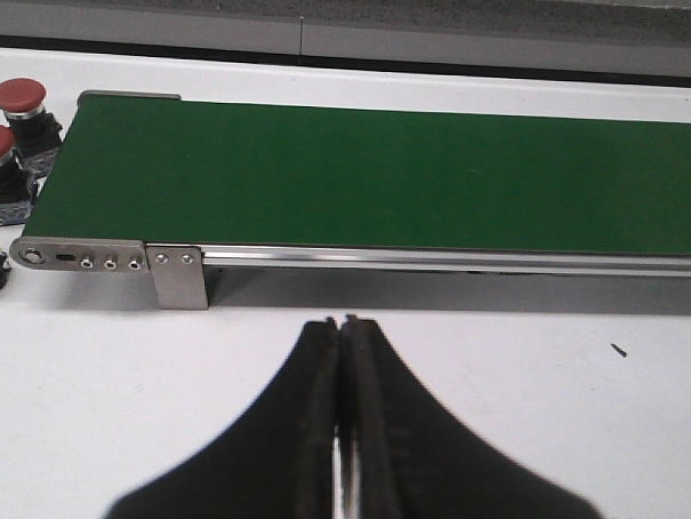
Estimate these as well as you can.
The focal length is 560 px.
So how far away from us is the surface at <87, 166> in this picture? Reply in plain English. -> Somewhere near 38.6 cm.
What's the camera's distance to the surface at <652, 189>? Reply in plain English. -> The depth is 42.7 cm.
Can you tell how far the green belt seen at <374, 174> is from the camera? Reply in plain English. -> Somewhere near 40.9 cm.
